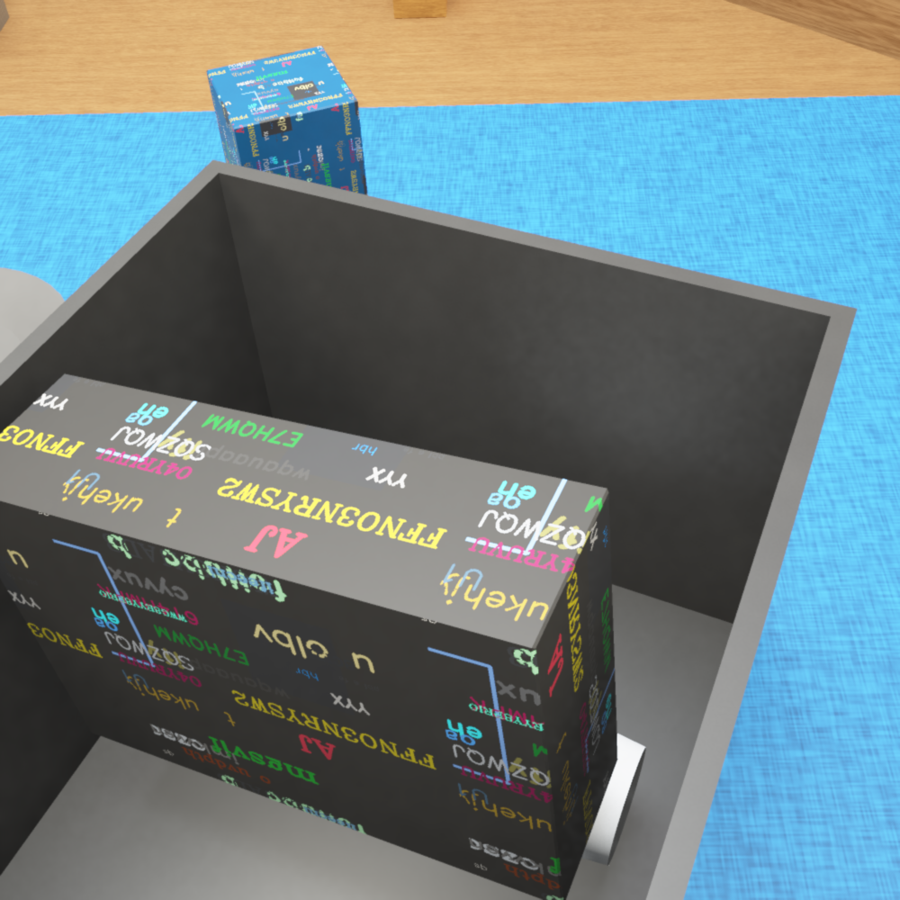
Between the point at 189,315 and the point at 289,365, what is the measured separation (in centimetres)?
8.1

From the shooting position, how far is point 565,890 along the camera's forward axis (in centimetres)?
39.6

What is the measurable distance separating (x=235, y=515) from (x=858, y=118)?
0.78 meters

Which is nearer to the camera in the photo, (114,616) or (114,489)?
(114,489)

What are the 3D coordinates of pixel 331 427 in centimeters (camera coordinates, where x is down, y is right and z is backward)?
(-1.3, -6.7, -61.2)

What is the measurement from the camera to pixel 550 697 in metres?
0.32

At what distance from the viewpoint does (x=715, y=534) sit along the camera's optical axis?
21.29 inches

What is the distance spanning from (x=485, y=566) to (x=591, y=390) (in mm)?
202

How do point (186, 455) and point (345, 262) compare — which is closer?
point (186, 455)

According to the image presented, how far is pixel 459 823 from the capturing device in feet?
1.28

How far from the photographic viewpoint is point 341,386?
58.3cm

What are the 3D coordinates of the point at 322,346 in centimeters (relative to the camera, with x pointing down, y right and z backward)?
(-5.4, -6.7, -56.6)

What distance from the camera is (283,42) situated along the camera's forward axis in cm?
288.5

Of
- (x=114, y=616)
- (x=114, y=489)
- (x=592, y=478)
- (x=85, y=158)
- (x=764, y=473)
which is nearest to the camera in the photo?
(x=114, y=489)

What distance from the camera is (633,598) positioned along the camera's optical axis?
59.8 centimetres

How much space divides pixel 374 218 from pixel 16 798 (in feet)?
1.03

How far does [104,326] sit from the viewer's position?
463 millimetres
